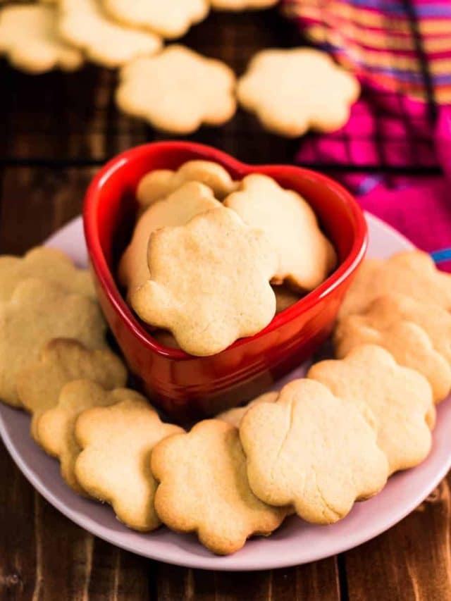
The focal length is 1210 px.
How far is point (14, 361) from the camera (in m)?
0.513
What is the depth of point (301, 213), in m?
0.504
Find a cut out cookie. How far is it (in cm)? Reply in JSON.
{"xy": [311, 452], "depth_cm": 46.8}
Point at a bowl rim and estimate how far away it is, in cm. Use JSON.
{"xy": [227, 163], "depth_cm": 51.6}
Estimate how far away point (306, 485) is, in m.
0.462
